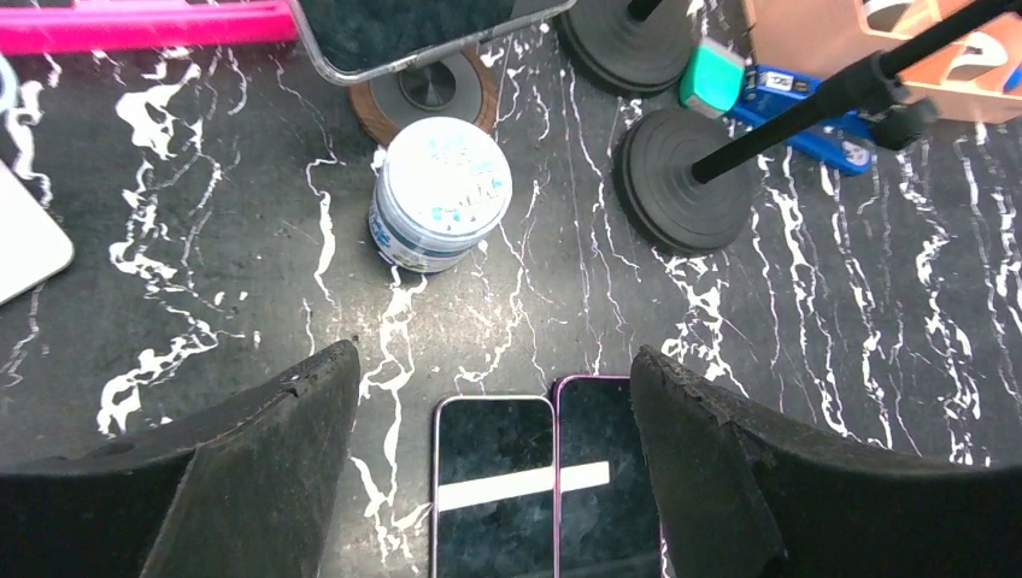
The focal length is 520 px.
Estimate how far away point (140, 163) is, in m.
0.27
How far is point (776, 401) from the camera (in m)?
0.38
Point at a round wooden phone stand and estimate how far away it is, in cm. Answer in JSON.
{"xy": [421, 90], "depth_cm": 31.7}
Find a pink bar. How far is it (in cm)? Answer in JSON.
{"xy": [145, 28], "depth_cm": 26.9}
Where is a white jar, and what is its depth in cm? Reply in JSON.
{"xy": [440, 204], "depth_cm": 24.8}
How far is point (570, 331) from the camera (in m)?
0.34
